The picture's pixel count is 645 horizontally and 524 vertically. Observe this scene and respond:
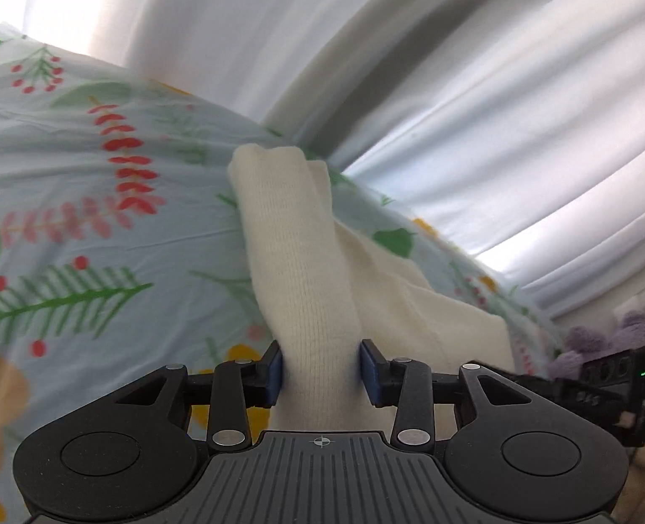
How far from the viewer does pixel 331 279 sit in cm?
16.7

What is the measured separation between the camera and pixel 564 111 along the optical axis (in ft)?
0.964

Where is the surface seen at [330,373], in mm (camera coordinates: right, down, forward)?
(4, 50, 134)

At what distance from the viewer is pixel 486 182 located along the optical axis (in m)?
0.426

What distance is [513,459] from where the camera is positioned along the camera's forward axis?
1.82 inches

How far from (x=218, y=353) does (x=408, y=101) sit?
333 mm

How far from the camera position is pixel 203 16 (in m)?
0.224

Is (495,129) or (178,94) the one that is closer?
(178,94)

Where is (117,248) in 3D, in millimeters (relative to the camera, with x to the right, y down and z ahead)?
(-133, -10, 173)

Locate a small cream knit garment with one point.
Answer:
(303, 262)

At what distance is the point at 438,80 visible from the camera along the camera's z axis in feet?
0.990

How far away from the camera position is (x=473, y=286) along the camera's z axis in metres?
0.436

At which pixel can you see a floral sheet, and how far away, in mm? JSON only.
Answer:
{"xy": [89, 212], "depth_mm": 168}

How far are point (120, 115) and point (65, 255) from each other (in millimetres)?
139

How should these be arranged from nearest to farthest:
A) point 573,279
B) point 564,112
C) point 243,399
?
point 243,399, point 564,112, point 573,279

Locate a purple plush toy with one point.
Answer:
(617, 337)

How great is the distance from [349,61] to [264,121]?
0.123 meters

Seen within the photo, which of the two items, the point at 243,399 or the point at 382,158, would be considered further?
the point at 382,158

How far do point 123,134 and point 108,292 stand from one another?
5.35 inches

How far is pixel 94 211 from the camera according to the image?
0.171 meters
